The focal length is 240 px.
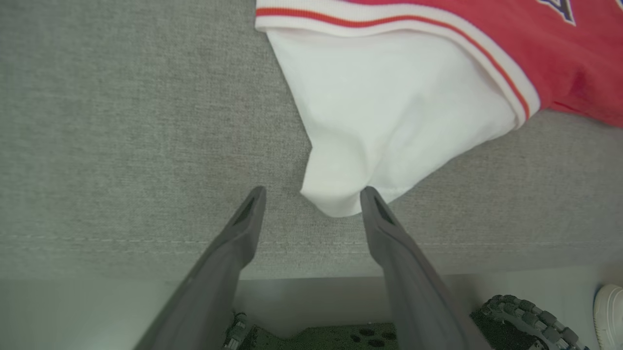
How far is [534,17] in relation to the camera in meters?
0.117

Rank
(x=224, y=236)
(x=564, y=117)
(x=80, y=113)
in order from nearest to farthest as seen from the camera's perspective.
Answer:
(x=224, y=236) < (x=80, y=113) < (x=564, y=117)

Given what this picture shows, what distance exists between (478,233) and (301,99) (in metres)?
0.134

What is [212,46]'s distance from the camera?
0.340 ft

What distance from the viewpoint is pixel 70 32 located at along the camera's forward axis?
0.311 ft

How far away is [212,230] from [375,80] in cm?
10.5

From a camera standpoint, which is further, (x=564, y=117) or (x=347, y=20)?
(x=564, y=117)

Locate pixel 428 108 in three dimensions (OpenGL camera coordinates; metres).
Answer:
(0.056, 0.028, -0.112)

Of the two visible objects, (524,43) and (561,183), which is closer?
(524,43)

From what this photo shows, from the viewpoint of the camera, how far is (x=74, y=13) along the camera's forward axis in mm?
95

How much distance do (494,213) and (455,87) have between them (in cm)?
8.5

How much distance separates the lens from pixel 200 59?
0.340 ft

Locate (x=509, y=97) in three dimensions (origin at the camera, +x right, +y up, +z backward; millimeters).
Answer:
(95, 34, -110)

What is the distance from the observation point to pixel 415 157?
0.380 ft

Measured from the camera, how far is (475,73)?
111 mm

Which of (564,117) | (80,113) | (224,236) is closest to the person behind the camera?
(224,236)

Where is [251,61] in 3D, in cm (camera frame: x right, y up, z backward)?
(-2.6, 4.8, -10.6)

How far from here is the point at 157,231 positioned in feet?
0.371

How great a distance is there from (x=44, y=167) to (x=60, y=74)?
0.135 feet

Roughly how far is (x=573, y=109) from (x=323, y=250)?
0.172 meters

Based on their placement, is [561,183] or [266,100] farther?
[561,183]

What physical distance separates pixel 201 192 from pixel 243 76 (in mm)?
57

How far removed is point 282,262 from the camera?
4.99 inches
